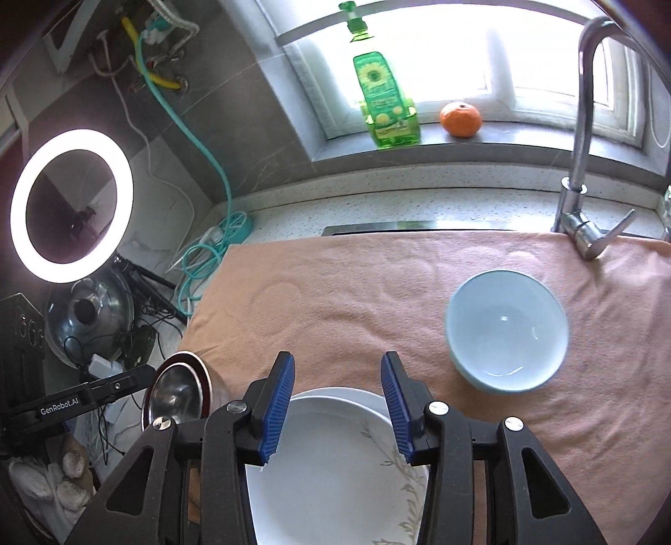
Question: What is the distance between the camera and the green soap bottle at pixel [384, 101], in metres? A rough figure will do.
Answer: 0.33

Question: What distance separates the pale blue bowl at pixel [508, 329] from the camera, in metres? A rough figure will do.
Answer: 0.20

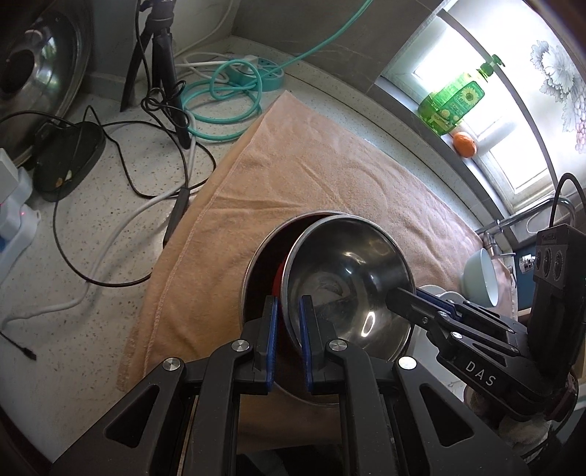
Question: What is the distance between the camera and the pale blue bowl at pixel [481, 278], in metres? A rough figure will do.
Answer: 0.26

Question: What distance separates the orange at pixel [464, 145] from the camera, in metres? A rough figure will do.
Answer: 0.41

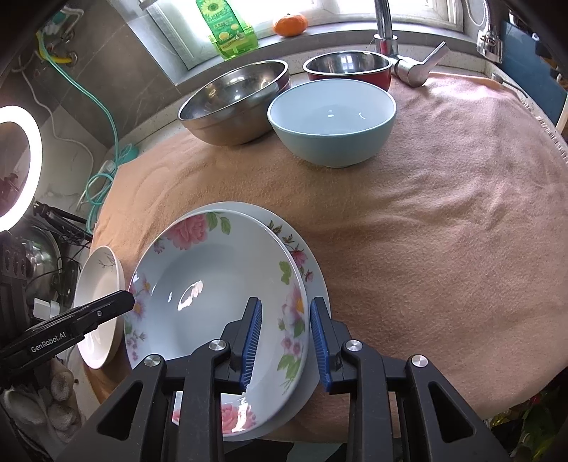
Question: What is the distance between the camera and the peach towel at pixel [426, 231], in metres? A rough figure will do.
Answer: 0.15

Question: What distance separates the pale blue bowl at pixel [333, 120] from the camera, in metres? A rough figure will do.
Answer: 0.18

